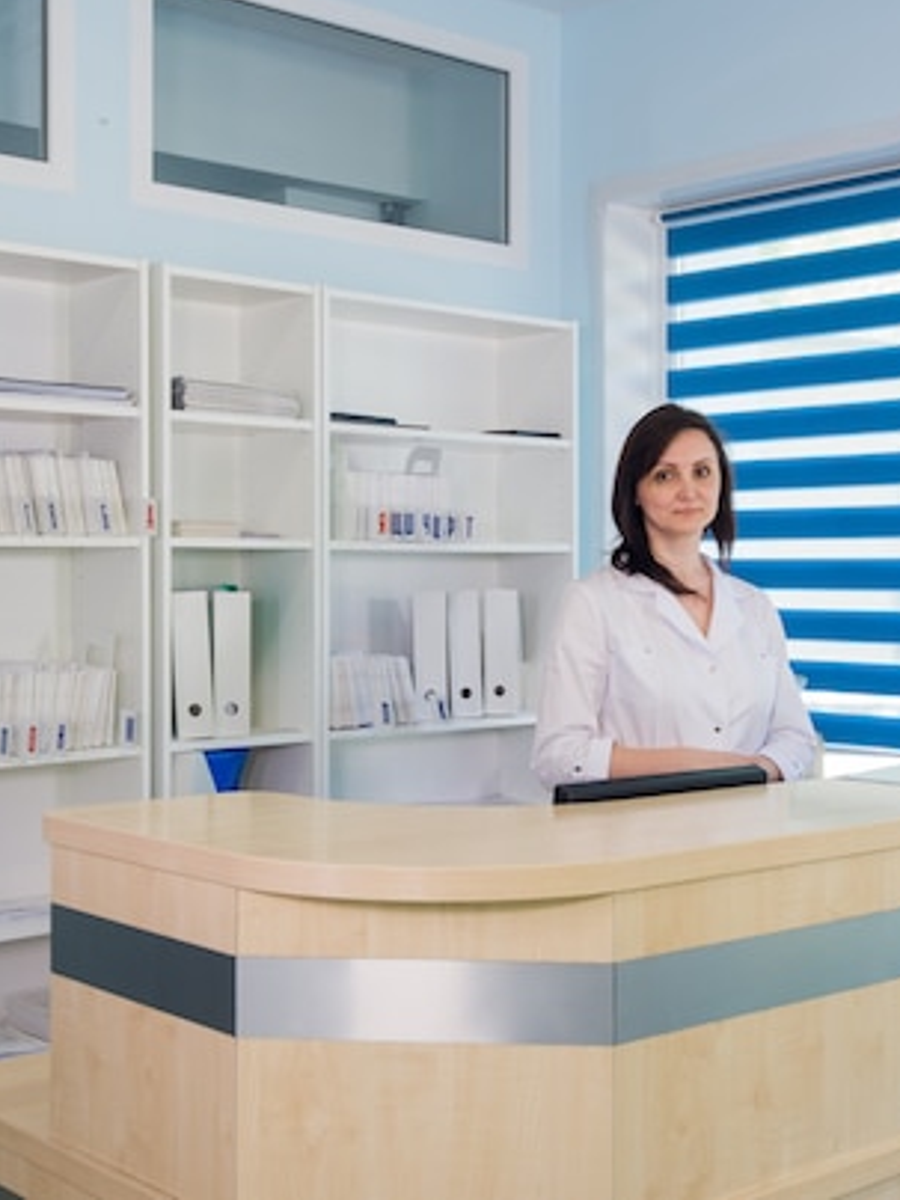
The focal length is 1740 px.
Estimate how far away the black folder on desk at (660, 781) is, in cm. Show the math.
Edges: (551, 796), (768, 773)
True size ≈ 32.8 cm
Size in pixels = sqrt((768 - 551)^2 + (796 - 773)^2) = 218 px
Distance = focal length * true size / size in pixels = 1740 * 32.8 / 218 = 261.8 cm
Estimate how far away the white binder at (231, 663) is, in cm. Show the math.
Edges: (231, 589), (231, 737)
True size ≈ 36.7 cm
Size in pixels = 737 - 589 = 148 px
Distance = focal length * true size / size in pixels = 1740 * 36.7 / 148 = 431.5 cm
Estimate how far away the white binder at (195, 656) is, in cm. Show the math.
Edges: (188, 590), (193, 739)
True size ≈ 36.3 cm
Size in pixels = sqrt((193 - 188)^2 + (739 - 590)^2) = 149 px
Distance = focal length * true size / size in pixels = 1740 * 36.3 / 149 = 423.9 cm
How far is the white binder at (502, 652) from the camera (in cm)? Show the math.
Edges: (502, 587), (503, 716)
True size ≈ 37.3 cm
Size in pixels = sqrt((503 - 502)^2 + (716 - 587)^2) = 129 px
Distance = focal length * true size / size in pixels = 1740 * 37.3 / 129 = 503.1 cm
